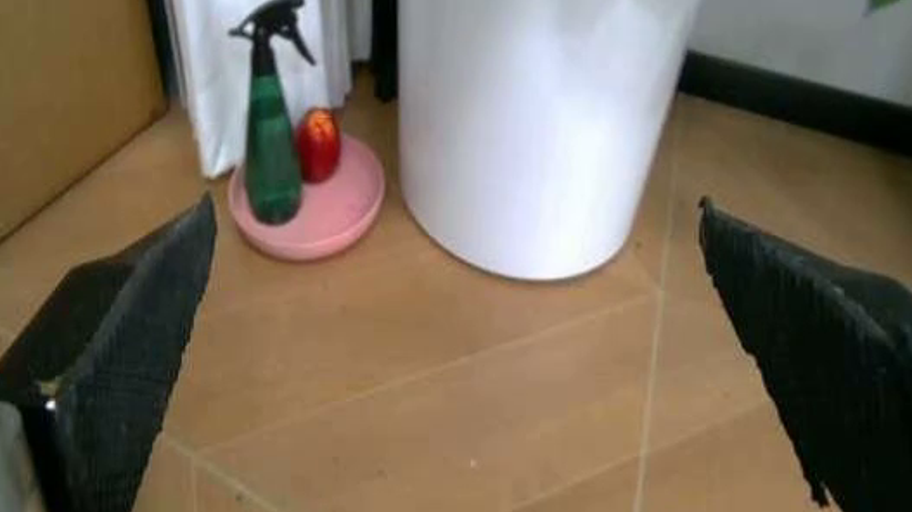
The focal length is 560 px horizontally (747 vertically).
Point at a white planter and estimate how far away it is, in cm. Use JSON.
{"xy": [551, 35], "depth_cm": 54.4}
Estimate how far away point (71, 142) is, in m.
0.774
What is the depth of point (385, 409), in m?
0.588
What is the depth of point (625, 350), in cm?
64.3
